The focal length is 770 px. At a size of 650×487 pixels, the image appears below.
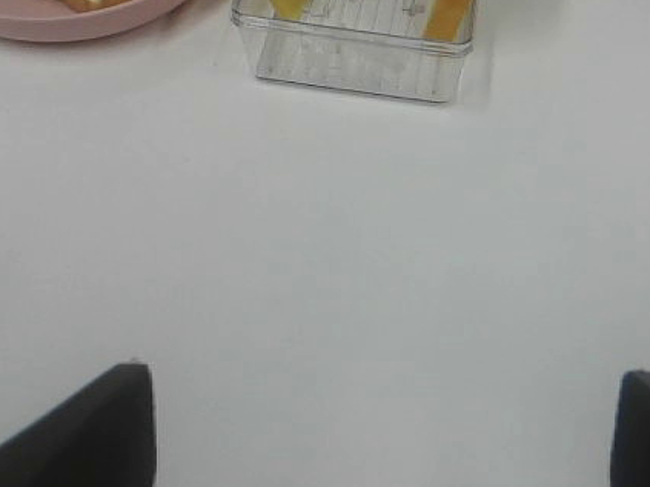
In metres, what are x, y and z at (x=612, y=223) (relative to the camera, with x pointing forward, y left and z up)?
(0.390, -0.150, 0.010)

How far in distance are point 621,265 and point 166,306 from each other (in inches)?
8.81

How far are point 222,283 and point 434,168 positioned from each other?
129 millimetres

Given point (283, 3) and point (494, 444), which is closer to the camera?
point (494, 444)

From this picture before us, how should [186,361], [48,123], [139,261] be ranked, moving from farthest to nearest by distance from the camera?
[48,123] > [139,261] > [186,361]

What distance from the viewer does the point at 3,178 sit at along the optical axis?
41.6cm

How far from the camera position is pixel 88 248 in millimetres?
392

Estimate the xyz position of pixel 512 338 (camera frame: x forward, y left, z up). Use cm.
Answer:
(35.7, -8.8, -4.5)

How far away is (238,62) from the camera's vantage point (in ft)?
1.511

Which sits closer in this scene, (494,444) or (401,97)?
(494,444)

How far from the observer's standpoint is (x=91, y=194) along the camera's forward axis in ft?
1.344

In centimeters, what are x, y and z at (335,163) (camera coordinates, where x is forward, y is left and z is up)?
(41.6, -0.6, 4.3)

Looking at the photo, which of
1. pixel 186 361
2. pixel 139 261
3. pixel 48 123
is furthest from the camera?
pixel 48 123

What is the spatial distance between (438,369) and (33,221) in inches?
8.46

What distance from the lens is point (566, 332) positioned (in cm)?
35.8

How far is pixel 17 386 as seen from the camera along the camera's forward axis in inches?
13.92

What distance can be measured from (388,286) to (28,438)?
0.287m

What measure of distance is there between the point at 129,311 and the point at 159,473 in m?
0.080

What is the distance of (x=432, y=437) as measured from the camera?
333 millimetres

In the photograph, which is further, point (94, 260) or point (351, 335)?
point (94, 260)

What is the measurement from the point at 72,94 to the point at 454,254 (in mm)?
234

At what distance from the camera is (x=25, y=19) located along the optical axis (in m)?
0.442

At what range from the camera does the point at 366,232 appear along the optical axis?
39.1 centimetres
